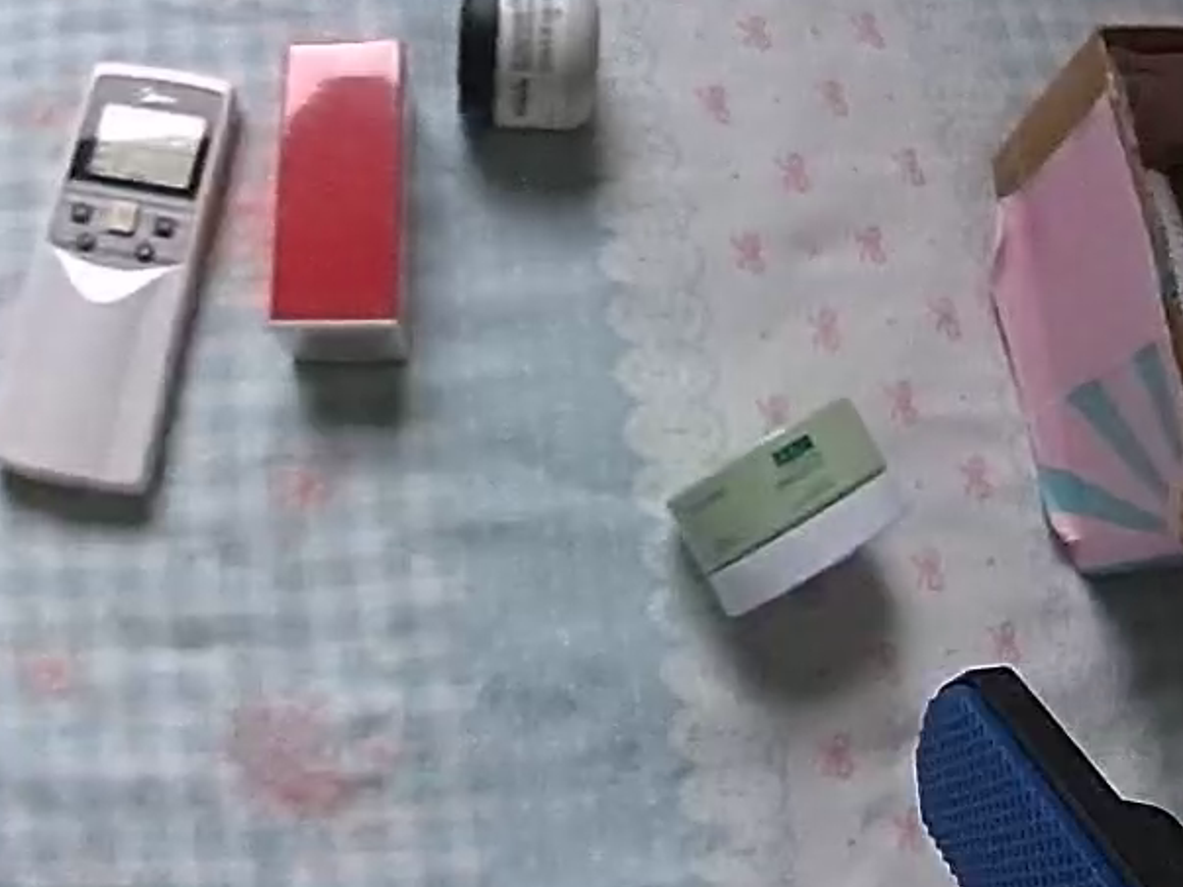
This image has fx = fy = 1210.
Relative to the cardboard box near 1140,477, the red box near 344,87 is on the left in the image.
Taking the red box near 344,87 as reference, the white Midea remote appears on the left side in the photo.
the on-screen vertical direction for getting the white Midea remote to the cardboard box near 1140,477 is down
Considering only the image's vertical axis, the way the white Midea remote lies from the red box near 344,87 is down.
